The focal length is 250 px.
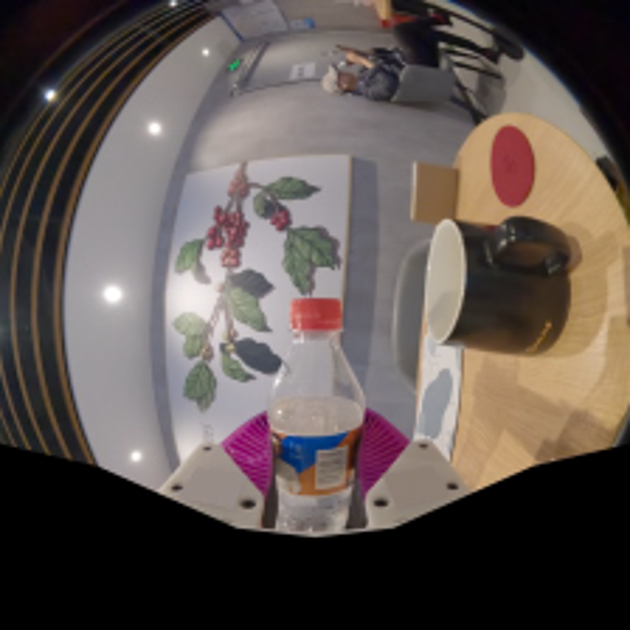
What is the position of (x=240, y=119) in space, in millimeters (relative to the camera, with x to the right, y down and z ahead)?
(-598, -1554, 1425)

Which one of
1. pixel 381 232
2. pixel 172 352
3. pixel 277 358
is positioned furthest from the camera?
pixel 172 352

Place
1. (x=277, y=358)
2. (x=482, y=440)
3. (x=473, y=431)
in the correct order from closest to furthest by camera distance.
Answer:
(x=482, y=440), (x=473, y=431), (x=277, y=358)

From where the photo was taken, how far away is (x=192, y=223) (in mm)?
1469

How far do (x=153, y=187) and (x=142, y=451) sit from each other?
7.211 feet

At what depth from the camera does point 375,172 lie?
4.167 ft

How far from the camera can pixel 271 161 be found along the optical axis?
1352 millimetres

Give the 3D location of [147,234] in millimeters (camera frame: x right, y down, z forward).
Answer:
(-1310, -618, 1518)

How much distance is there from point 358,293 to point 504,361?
113.0 centimetres

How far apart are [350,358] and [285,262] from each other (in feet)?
2.103

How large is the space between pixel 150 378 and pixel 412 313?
1.956 meters

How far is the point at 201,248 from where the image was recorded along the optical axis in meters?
1.454

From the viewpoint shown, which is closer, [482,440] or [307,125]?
[482,440]

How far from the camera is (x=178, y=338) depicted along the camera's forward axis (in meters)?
1.510

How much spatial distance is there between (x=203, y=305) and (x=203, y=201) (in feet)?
2.384

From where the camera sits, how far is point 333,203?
1.290m

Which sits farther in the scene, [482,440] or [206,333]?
[206,333]

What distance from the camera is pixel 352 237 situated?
1.309m

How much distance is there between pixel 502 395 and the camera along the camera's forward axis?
189 millimetres

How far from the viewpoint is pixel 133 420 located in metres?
1.411

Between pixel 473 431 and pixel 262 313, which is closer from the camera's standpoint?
pixel 473 431

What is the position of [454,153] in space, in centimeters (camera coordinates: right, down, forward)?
(92.6, -107.0, 116.7)

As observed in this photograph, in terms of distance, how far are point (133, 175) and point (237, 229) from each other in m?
1.060
